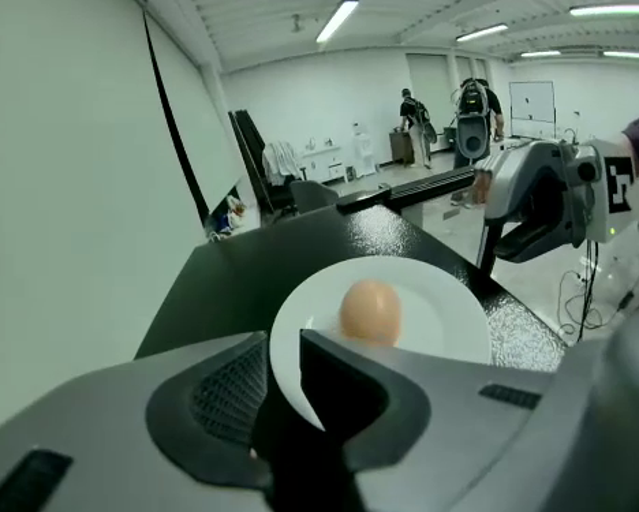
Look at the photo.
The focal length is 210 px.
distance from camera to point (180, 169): 46.5 inches
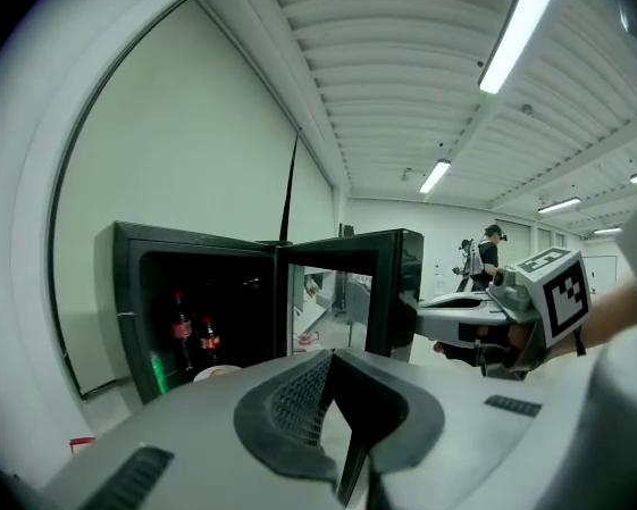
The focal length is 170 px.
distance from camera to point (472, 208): 139.0 inches
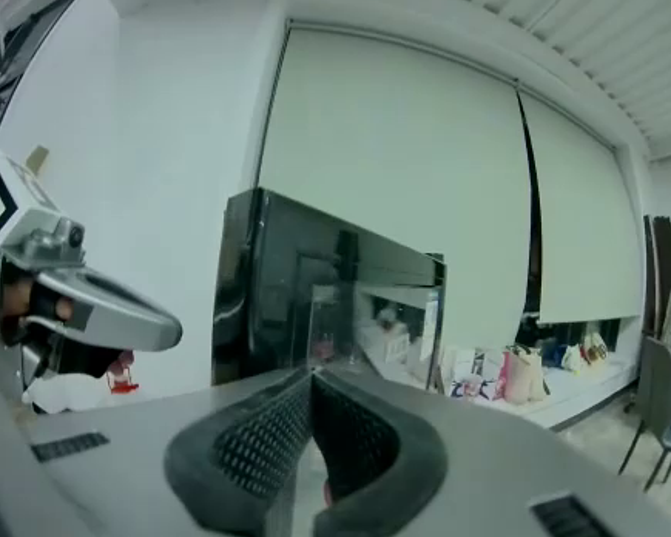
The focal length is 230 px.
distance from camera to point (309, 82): 42.1 inches
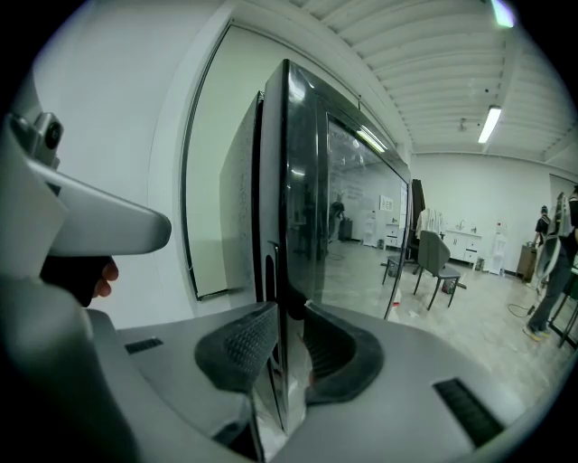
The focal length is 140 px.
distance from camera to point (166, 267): 17.8 inches
